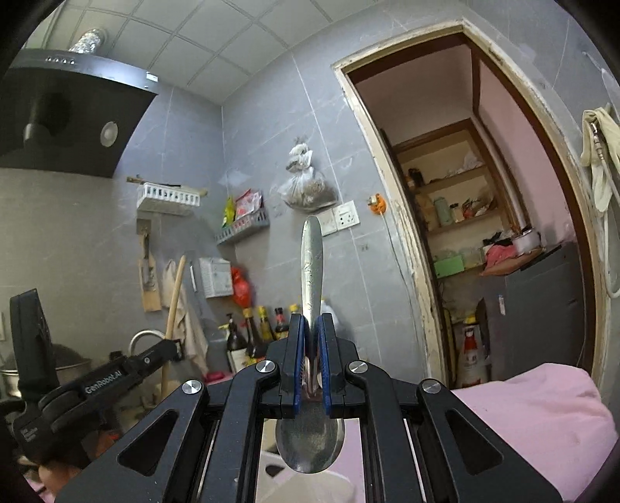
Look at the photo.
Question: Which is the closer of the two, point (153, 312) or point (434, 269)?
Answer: point (153, 312)

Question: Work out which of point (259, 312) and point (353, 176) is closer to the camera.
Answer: point (353, 176)

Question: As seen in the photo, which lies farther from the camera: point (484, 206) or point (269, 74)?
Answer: point (484, 206)

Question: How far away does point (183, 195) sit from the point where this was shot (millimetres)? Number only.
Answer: 806

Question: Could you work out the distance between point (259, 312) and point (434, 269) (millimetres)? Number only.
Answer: 1132

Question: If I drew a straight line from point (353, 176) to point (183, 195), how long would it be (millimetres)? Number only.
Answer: 645

